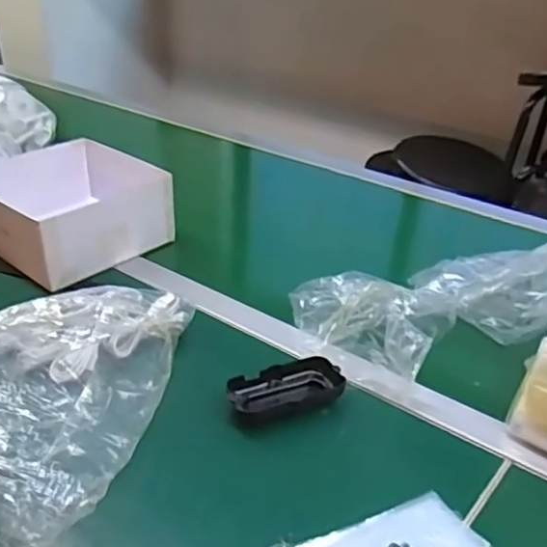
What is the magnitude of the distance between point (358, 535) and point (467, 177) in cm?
137.3

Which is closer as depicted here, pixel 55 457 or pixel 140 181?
pixel 55 457

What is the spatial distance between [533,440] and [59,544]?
16.08 inches

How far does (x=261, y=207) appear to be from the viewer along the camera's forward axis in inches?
104.96

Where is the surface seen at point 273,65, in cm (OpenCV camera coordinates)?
(-1.2, -72.2, 238.8)

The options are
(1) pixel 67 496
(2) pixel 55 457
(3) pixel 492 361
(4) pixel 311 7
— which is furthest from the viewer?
(4) pixel 311 7

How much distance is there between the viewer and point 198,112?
2463mm

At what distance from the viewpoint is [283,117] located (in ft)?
8.129

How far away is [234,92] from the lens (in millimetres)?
2442

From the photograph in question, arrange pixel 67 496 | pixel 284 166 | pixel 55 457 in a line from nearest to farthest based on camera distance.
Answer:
1. pixel 67 496
2. pixel 55 457
3. pixel 284 166

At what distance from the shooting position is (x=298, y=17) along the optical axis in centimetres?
230.2

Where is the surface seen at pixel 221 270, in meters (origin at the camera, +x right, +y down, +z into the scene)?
(-0.234, 0.000, 2.777)

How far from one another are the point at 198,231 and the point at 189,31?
2.469 ft

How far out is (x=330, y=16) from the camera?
2285 millimetres

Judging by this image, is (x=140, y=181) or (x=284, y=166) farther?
(x=284, y=166)

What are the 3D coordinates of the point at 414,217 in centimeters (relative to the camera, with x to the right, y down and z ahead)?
(46.3, -17.3, 222.8)

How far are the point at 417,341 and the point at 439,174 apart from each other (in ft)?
4.062

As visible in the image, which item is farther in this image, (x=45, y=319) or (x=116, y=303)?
(x=116, y=303)

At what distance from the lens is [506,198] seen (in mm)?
1607

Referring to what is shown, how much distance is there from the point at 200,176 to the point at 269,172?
0.899ft

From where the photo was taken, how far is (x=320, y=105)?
2425mm

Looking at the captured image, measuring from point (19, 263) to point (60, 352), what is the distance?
213 millimetres

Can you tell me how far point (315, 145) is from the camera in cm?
250.0
